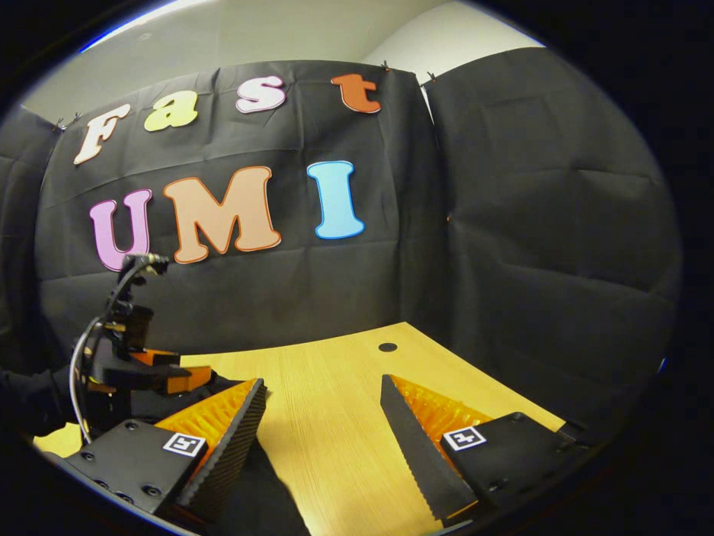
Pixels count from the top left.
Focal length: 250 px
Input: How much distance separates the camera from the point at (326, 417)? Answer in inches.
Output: 14.5 in.
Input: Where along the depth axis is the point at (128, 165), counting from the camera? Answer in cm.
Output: 53.9 cm.
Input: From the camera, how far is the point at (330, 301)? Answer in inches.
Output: 31.8 in.
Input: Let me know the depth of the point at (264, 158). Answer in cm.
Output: 72.0 cm.
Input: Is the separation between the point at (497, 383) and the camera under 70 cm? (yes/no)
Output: Yes.
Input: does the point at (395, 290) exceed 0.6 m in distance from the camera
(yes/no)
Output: Yes.
